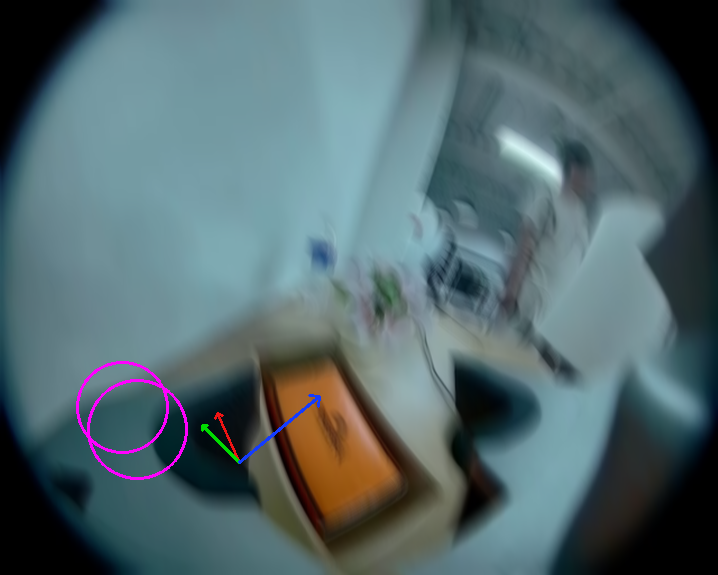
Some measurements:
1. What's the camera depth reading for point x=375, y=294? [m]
approx. 0.259 m
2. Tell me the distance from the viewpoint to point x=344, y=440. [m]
approx. 0.120 m
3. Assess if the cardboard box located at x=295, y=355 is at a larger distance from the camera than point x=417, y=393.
no
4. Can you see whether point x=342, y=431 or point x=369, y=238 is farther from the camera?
point x=369, y=238
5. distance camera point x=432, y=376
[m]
approx. 0.317 m
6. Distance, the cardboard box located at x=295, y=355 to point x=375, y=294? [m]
approx. 0.143 m
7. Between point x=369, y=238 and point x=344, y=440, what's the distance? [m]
approx. 0.821 m
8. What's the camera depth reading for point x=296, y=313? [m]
approx. 0.384 m
